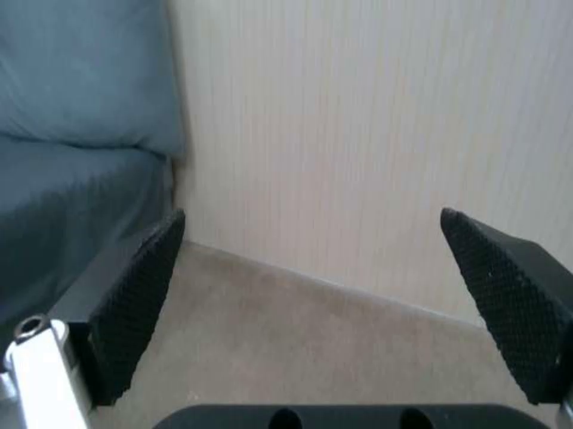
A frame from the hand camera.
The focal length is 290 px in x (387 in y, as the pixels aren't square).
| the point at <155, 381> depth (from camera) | 65 centimeters. |
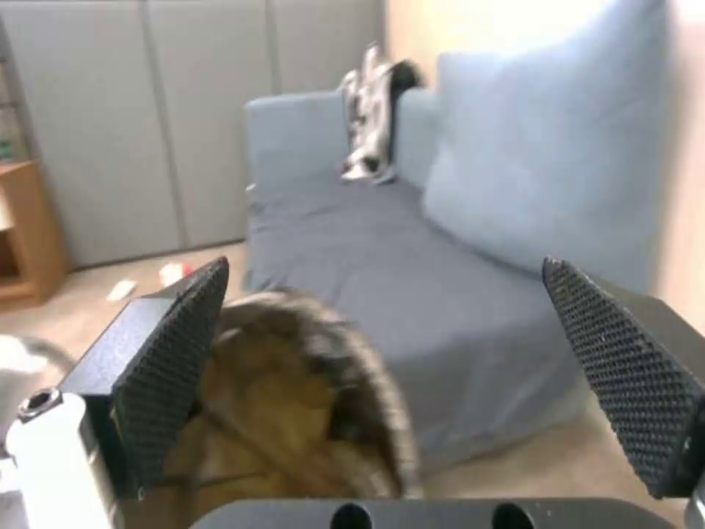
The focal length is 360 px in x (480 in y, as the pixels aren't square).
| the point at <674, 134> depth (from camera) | 62 centimeters. |
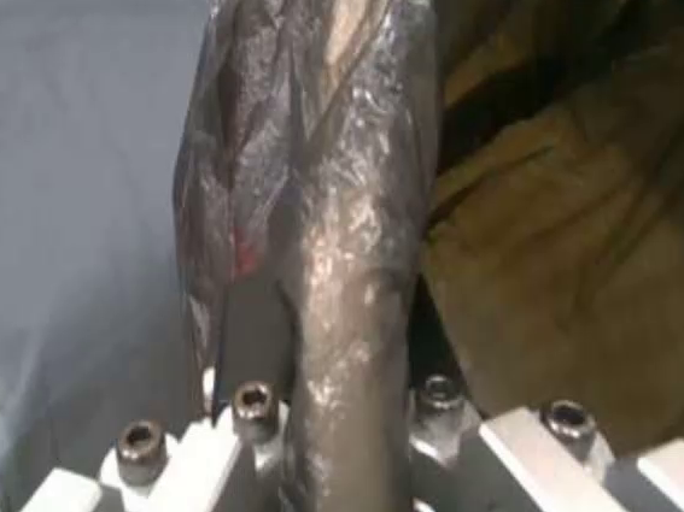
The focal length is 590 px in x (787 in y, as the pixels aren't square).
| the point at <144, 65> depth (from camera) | 56 centimeters. |
